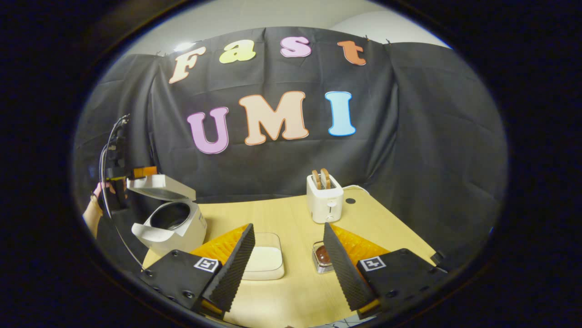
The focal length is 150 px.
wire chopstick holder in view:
no
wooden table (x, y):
(x=282, y=214)
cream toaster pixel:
(x=325, y=198)
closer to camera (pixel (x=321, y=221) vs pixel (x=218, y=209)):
pixel (x=321, y=221)
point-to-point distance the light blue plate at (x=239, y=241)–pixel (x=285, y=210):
not found
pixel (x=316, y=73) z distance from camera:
68.4 cm
